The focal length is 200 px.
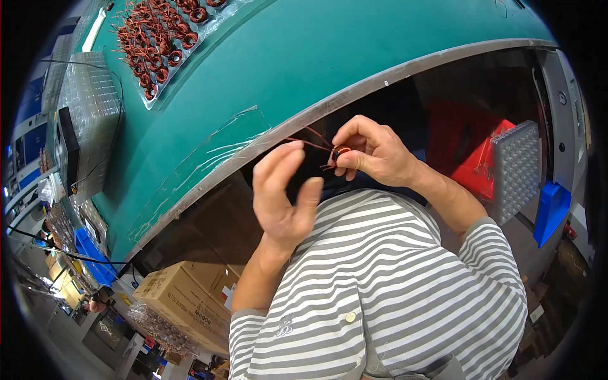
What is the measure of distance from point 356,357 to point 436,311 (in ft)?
0.305

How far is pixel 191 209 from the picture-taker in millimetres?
976

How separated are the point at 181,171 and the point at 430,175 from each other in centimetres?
38.4

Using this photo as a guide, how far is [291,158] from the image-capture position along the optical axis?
17.9cm

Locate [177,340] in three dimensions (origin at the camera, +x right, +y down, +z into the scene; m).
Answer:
(-0.505, 0.567, 0.501)

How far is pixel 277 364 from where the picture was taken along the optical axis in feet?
0.539

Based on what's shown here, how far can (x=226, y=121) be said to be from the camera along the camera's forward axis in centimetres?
23.2

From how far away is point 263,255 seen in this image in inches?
11.29

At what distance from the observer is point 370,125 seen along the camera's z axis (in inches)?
8.20

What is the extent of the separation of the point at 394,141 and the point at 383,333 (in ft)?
0.684

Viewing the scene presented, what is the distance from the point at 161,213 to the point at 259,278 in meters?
0.234

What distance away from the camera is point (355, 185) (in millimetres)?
371

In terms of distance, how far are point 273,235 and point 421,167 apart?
0.728 ft

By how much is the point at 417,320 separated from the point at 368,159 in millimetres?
196

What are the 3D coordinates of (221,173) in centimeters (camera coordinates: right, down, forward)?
(-11.9, -3.7, 26.4)

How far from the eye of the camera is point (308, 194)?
20.8 cm

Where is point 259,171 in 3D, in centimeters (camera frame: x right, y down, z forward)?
(-4.5, -2.9, 19.7)

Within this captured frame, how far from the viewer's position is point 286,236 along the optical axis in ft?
0.751
